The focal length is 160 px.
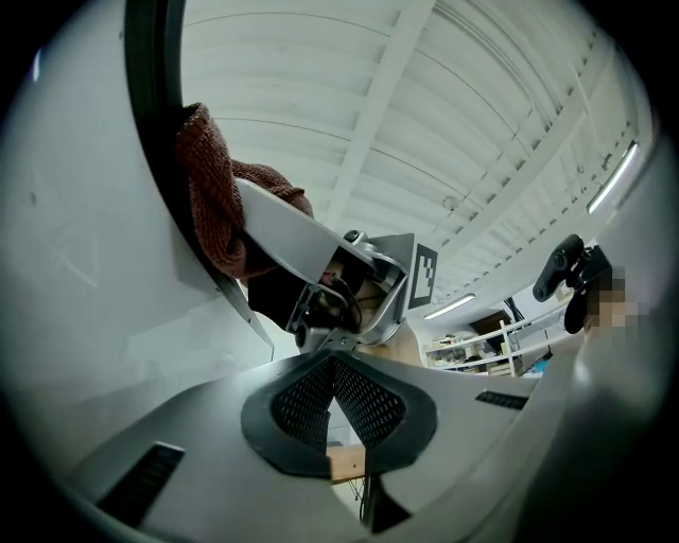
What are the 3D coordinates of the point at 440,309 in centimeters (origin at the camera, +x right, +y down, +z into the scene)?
(200.1, 80.0, 268.3)

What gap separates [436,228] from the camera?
5.111 feet

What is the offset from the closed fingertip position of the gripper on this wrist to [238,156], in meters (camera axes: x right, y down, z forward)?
(-0.765, -0.916, 0.869)

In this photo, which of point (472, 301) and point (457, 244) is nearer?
point (457, 244)

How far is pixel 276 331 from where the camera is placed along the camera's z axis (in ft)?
8.921

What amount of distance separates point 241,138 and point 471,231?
2307 mm

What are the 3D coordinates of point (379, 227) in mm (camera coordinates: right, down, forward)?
(452, -417, 1608)

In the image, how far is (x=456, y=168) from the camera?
0.983 meters

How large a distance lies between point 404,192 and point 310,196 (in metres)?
0.819

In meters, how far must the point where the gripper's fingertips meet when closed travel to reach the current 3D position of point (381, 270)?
0.061

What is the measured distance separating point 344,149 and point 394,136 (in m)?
0.356

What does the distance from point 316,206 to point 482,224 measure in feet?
5.634

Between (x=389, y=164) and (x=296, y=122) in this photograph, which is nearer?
(x=296, y=122)

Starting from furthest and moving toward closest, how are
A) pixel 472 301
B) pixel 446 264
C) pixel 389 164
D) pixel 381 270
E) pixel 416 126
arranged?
pixel 472 301 > pixel 446 264 > pixel 389 164 > pixel 416 126 > pixel 381 270

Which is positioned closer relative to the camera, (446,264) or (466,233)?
(466,233)

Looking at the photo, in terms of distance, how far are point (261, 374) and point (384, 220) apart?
5.308 feet

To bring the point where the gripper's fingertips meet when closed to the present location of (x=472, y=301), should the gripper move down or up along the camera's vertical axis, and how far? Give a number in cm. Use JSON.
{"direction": "down", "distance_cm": 70.4}

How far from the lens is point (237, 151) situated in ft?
3.087

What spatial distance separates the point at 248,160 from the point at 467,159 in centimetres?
171.8

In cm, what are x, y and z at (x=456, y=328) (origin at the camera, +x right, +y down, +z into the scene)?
(372.3, 188.2, 407.1)

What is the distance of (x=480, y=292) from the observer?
2544mm

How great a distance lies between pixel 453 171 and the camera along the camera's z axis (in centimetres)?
101.0

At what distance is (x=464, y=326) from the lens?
425.9 cm

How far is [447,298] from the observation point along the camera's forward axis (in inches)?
126.73

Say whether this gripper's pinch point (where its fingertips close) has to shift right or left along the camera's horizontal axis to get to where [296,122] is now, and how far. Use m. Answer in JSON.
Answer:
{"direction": "left", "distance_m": 0.264}

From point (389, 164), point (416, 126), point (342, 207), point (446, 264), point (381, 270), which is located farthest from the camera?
point (446, 264)

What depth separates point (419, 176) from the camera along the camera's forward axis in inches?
43.31
